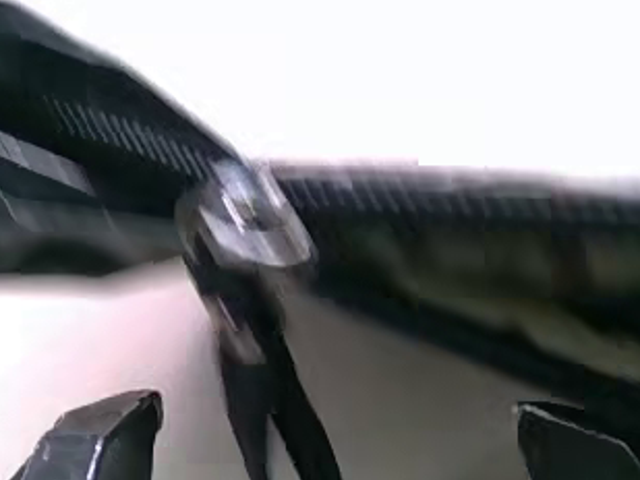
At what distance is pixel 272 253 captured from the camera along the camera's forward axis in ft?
0.276

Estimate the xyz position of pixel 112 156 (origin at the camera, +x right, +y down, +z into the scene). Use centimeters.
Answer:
(-2.7, -1.1, 10.7)

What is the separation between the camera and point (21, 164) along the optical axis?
11.0cm

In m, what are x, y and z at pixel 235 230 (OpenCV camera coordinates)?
(-0.009, -0.001, 0.086)

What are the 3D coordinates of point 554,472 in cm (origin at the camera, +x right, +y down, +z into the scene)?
(2.8, 2.8, 9.6)

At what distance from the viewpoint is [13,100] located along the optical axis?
4.36 inches

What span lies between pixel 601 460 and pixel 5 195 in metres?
0.081

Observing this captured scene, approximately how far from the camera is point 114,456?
0.078 meters

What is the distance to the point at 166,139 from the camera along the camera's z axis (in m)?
0.105

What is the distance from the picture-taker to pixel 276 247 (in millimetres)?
85

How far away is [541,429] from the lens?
3.95 inches

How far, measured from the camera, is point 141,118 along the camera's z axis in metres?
0.107

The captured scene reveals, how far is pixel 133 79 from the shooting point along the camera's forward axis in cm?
11.2
